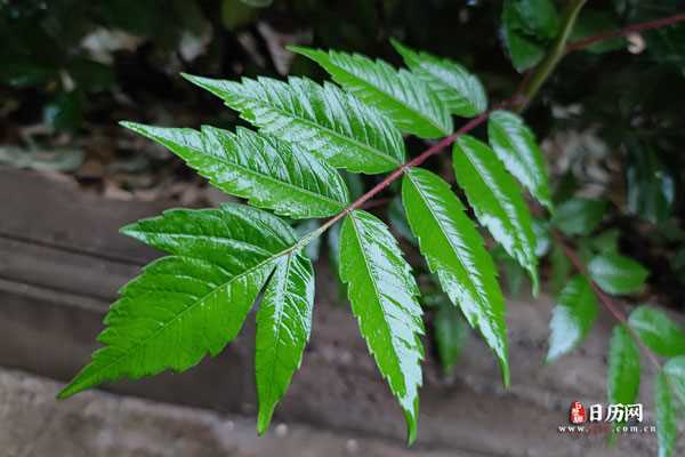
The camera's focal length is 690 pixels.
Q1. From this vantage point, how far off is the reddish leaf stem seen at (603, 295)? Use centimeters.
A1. It's 31.5 cm away.

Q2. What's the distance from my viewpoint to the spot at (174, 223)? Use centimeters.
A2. It's 20.1 cm away.

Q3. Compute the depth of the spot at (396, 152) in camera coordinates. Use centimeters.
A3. Estimated at 23.8 cm.

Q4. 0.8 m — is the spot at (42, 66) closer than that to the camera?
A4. Yep.

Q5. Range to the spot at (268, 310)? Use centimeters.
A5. Roughly 20.5 cm from the viewpoint.

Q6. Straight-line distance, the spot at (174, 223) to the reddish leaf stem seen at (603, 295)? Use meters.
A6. Estimated: 0.206 m.

